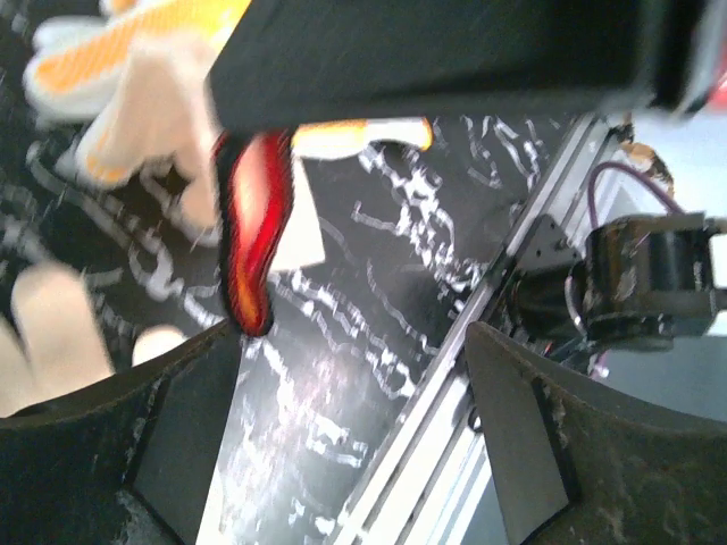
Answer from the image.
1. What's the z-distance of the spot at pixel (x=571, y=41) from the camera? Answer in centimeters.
Roughly 6.9 centimeters from the viewpoint.
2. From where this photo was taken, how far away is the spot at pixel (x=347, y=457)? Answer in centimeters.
It's 29.0 centimeters away.
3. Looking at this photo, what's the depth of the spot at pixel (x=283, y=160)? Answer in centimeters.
Close to 10.7 centimeters.
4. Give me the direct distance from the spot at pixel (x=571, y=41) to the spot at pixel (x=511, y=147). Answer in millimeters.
Around 401 millimeters.
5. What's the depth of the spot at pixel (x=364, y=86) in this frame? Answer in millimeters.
84 millimeters, roughly.
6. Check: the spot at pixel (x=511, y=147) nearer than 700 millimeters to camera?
yes
